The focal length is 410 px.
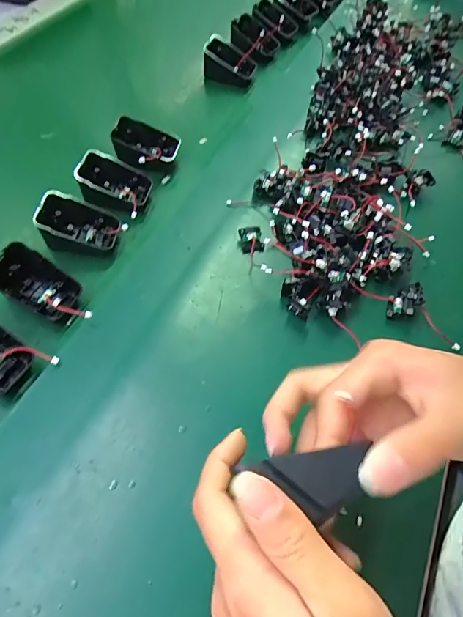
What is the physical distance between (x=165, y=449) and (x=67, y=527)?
7.5 cm

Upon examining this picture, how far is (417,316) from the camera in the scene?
1.148ft

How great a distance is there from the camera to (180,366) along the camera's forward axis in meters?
0.323

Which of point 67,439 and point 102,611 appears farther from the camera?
point 67,439

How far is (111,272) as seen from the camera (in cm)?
38.4

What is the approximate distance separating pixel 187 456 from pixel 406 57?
609 mm

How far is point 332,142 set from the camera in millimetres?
462

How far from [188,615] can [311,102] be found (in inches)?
21.20

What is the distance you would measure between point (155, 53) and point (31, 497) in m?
1.340

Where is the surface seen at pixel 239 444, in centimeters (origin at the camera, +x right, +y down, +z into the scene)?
(0.5, 7.3, 22.2)

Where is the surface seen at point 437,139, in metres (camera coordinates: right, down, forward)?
(0.248, -0.203, 0.493)

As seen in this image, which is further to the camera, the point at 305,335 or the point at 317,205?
the point at 317,205

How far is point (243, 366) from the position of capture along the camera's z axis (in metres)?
0.329

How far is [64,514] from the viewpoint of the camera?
0.864 ft

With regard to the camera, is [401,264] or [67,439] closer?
[67,439]

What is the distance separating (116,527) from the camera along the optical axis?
0.261 meters

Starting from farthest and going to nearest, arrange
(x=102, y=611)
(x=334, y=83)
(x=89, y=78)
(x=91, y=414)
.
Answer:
1. (x=89, y=78)
2. (x=334, y=83)
3. (x=91, y=414)
4. (x=102, y=611)

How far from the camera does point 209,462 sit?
208 mm

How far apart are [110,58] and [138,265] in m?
0.730

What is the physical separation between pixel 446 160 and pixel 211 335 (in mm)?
360

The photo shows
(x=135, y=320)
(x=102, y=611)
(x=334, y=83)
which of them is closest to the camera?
(x=102, y=611)

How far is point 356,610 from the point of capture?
14.9 centimetres

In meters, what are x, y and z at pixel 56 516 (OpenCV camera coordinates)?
(-0.112, 0.133, 0.262)
